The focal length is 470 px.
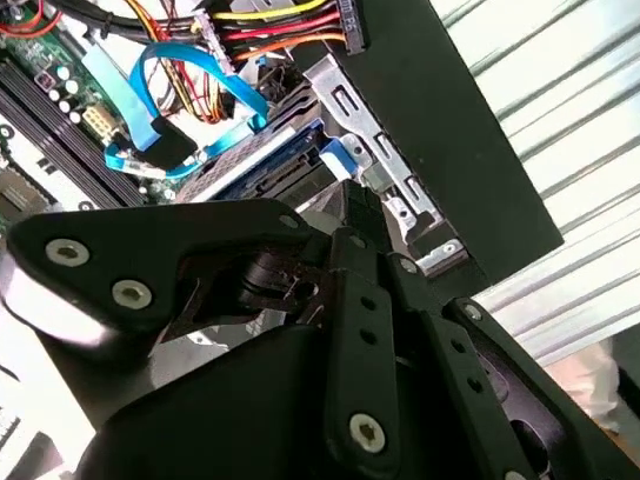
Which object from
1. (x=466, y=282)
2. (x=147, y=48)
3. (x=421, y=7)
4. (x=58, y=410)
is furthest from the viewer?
(x=466, y=282)

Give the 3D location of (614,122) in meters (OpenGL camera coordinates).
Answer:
(0.221, 0.088, -0.344)

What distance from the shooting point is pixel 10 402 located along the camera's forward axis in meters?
0.079

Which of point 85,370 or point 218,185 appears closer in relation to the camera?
point 85,370

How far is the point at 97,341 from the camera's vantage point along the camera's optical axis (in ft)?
0.225

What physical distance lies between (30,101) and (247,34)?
0.239m

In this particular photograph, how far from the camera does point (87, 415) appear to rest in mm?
65

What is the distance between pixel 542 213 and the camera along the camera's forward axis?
188 mm

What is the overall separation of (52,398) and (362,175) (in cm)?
15.5

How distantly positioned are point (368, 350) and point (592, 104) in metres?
0.343

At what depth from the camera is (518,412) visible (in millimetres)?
105

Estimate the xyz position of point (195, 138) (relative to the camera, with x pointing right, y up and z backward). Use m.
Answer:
(-0.091, 0.075, -0.343)

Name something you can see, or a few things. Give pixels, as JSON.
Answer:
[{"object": "blue data cable", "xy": [172, 134]}]

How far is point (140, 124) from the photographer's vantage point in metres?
0.139

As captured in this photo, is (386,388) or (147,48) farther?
(147,48)

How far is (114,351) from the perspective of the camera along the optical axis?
7.0cm

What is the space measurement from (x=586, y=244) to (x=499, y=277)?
24.3 cm

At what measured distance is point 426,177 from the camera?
0.181 m
